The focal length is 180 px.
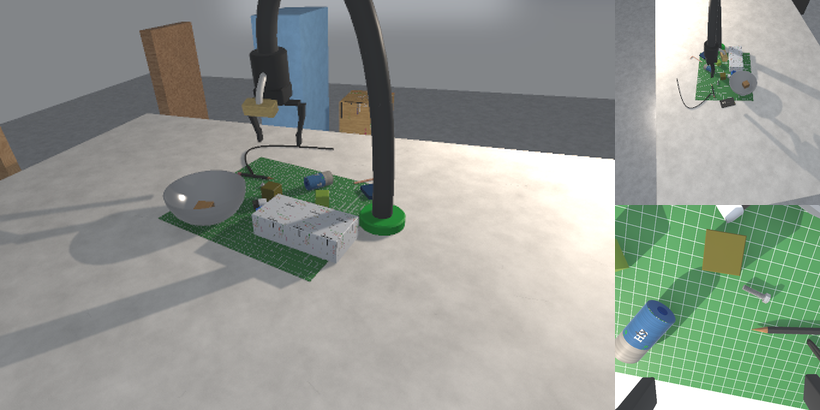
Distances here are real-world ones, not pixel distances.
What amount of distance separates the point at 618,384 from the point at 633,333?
0.10 metres

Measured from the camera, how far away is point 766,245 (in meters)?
0.18

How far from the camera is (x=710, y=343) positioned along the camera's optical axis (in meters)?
0.21

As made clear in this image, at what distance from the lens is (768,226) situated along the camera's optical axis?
17.5 centimetres

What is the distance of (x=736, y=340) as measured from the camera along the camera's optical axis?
0.21 m

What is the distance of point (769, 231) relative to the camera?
0.18 metres

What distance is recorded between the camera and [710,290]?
0.20m

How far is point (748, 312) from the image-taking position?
200 mm

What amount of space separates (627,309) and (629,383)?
9.7 cm

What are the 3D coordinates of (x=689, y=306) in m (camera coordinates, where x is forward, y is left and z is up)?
(0.203, 0.030, 0.001)

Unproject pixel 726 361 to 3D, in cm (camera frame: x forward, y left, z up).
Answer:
(21.8, -1.1, -6.4)

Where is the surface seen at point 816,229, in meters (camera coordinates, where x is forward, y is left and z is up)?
(0.172, -0.098, 0.076)

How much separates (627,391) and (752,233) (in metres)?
0.24

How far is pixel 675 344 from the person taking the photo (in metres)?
0.22

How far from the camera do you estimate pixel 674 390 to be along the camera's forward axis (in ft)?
0.77
